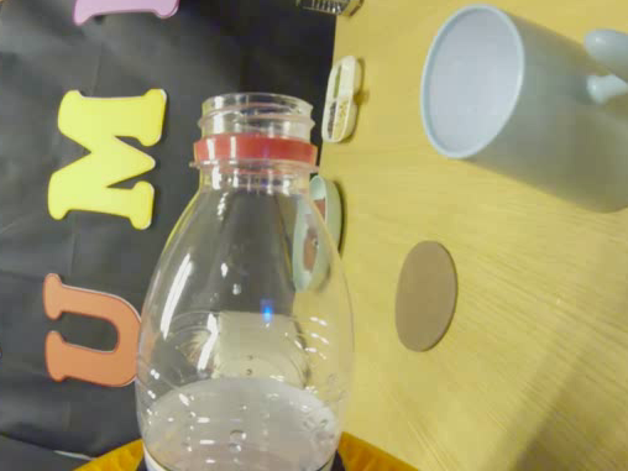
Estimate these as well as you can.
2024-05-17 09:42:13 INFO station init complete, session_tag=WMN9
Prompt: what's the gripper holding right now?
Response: a clear plastic bottle

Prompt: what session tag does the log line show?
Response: the session tag is WMN9.

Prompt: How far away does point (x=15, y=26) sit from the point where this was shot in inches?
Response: 30.7

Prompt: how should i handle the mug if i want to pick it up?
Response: grip it gently by its handle or around its body, and keep it steady so it doesn't tip or get knocked.

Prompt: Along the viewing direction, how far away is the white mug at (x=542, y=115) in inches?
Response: 4.8

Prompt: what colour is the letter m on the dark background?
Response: the letter m is yellow.

